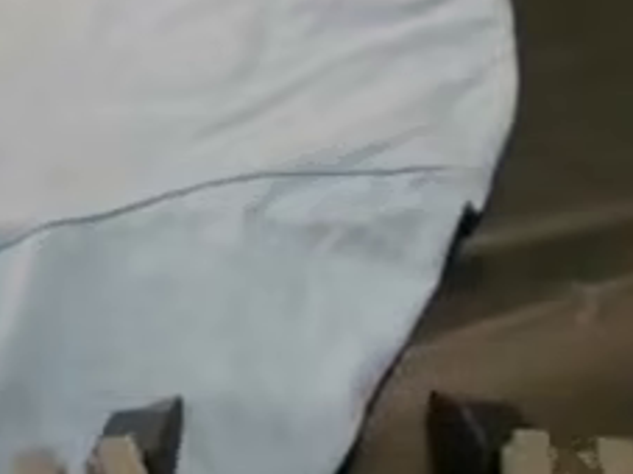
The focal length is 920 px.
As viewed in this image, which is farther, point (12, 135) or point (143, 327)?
point (12, 135)

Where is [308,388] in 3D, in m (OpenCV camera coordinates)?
(-0.003, 0.038, 0.233)

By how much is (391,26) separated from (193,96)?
7.9 cm

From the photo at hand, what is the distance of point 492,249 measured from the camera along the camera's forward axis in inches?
10.47

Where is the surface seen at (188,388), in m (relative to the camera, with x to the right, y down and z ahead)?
(-0.034, 0.040, 0.242)

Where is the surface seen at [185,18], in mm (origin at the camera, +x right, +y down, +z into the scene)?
(-51, -85, 351)

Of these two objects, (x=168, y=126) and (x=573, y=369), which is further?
(x=168, y=126)

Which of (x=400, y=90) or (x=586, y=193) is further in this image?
(x=400, y=90)

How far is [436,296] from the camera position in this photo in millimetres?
255

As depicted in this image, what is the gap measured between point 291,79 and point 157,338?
4.55 inches

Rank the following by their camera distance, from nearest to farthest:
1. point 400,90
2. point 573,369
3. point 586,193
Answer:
1. point 573,369
2. point 586,193
3. point 400,90

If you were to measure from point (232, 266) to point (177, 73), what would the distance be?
0.323 feet

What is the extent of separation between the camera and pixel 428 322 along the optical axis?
0.25 meters

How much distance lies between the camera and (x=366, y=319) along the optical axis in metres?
0.25

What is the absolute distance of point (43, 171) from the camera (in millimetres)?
294

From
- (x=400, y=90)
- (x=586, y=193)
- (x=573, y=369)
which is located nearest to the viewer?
(x=573, y=369)

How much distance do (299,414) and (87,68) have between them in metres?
0.17

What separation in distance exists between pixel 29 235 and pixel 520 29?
190mm

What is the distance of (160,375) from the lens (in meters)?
0.24

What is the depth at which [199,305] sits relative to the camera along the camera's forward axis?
9.93 inches

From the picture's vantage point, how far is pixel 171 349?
0.799 feet

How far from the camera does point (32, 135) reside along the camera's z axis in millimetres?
308

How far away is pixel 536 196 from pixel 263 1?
140mm
